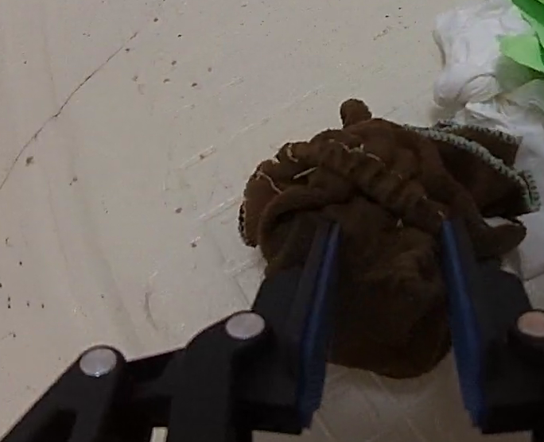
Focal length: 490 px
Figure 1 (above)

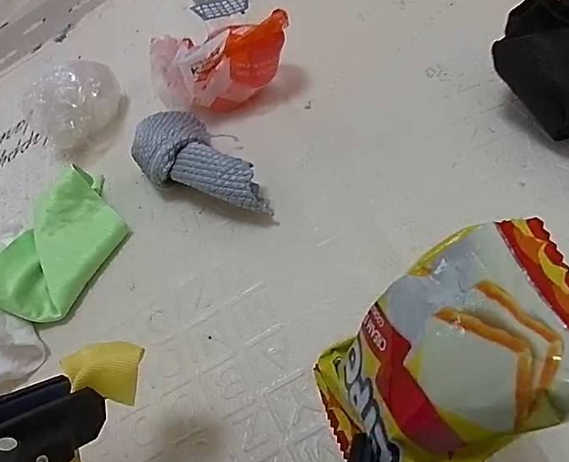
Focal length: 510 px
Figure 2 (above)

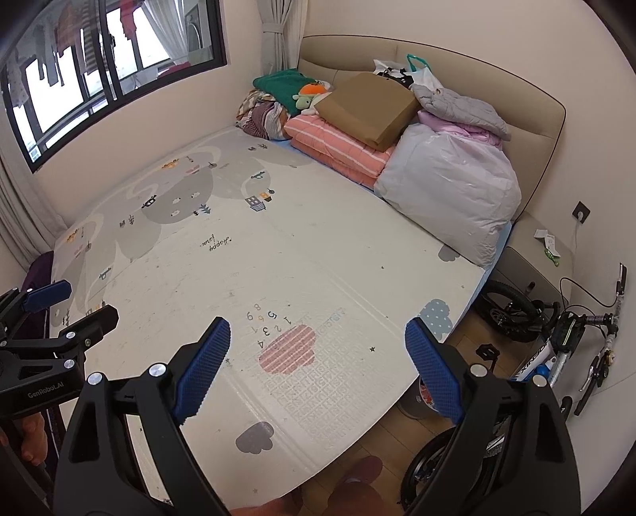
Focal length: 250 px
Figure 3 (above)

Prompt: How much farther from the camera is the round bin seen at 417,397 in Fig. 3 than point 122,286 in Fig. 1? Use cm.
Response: 50.9

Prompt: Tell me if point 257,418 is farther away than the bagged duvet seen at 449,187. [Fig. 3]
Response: Nope

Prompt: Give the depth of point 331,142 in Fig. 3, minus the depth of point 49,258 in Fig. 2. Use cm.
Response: 69.0

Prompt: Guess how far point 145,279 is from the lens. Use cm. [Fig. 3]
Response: 70.6

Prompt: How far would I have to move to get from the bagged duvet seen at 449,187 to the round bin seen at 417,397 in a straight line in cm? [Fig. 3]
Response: 71.4

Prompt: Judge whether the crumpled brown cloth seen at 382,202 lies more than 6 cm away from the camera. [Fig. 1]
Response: Yep

